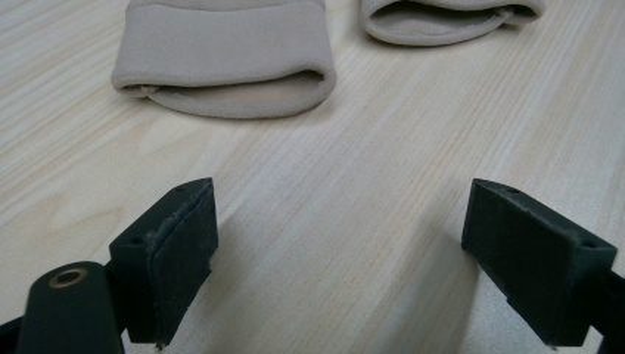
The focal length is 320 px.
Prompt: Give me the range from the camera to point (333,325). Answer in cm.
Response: About 9.4 centimetres.

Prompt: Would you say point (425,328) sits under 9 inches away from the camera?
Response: yep

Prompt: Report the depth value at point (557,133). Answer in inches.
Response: About 4.9 inches from the camera.

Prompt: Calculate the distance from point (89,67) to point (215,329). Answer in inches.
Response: The distance is about 5.0 inches.

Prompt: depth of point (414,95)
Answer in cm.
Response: Roughly 13.5 centimetres.

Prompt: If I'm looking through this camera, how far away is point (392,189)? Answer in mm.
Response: Close to 114 millimetres.

